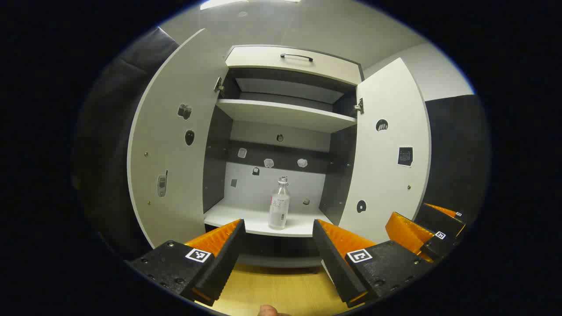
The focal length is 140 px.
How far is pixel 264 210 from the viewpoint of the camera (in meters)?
0.569

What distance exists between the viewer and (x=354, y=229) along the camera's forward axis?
28.5cm

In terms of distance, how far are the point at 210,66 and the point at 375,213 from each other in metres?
0.575

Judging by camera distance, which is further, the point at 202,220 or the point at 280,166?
the point at 280,166

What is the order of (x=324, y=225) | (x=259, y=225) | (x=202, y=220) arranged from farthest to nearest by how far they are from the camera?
(x=259, y=225) > (x=202, y=220) > (x=324, y=225)

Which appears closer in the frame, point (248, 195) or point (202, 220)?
point (202, 220)

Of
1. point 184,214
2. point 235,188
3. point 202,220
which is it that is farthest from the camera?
point 235,188

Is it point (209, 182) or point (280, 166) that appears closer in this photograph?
point (209, 182)

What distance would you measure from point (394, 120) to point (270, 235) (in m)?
0.485

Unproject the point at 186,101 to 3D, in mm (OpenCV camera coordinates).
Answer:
(-198, -144, 225)

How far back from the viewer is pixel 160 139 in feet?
0.568

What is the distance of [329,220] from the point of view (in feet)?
1.635

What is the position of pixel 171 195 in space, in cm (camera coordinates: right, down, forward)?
(-22.1, 8.1, 21.6)

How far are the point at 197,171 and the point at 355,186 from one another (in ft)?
1.437

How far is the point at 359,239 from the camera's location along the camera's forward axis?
0.285 feet

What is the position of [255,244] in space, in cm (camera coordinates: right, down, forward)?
(-10.7, 41.5, 50.5)

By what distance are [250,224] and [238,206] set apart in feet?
0.587

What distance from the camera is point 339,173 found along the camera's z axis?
1.651 ft

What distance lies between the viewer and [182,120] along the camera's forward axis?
0.754ft

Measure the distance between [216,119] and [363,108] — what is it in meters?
0.485

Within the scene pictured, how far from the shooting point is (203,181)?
15.65 inches

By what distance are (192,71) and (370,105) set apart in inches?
18.25

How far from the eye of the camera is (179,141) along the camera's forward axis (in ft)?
0.766
